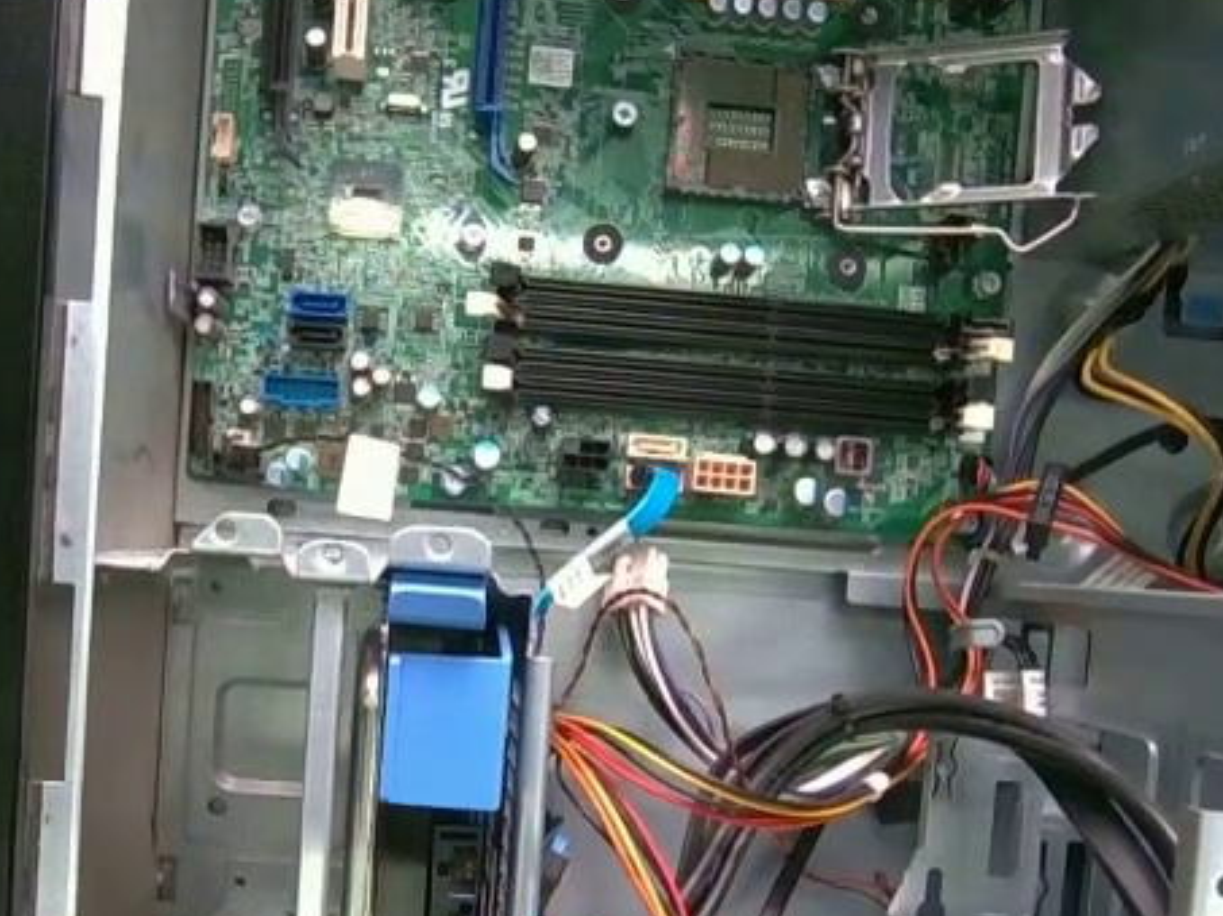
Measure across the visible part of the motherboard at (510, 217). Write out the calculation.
True size ≈ 24.0 cm
Edges: (200, 203), (1001, 241)
Size in pixels = √((1001 - 200)² + (241 - 203)²) = 802 px
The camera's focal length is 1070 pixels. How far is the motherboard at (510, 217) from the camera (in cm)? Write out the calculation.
Distance = focal length · true size / size in pixels = 1070 · 24.0 / 802 = 32.0 cm
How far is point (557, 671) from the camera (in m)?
0.334
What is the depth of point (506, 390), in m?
0.317
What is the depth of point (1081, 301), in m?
0.335
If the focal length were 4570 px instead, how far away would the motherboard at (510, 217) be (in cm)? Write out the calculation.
Distance = focal length · true size / size in pixels = 4570 · 24.0 / 802 = 136.8 cm
